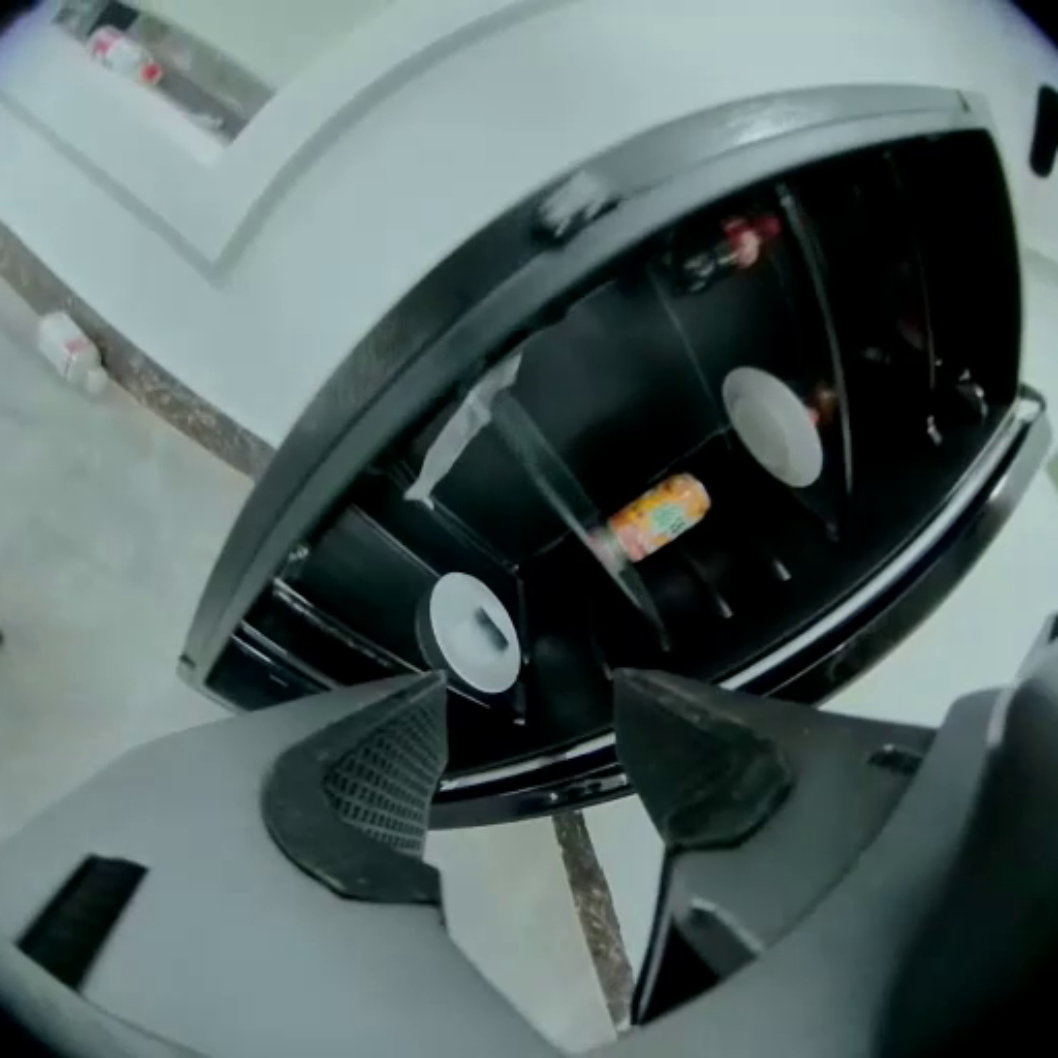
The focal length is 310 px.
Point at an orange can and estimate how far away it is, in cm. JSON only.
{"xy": [676, 505], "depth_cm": 31.7}
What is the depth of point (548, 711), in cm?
34.4
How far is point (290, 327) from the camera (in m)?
0.331
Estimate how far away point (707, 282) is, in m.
0.241
